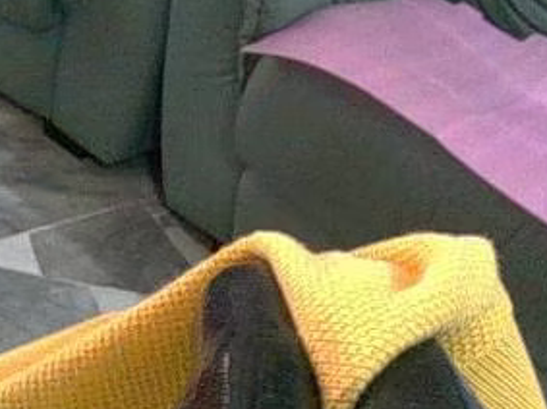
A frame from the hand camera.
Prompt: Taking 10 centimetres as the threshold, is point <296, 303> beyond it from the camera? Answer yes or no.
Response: No.

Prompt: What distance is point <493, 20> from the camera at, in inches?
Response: 51.3 inches.

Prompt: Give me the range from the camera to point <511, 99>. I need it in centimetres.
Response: 100.0 centimetres.

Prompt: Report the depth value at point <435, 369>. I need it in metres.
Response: 0.071 metres.

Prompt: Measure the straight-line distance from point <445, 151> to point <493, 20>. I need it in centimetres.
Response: 51.0 centimetres.

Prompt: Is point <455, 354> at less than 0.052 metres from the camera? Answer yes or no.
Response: No.

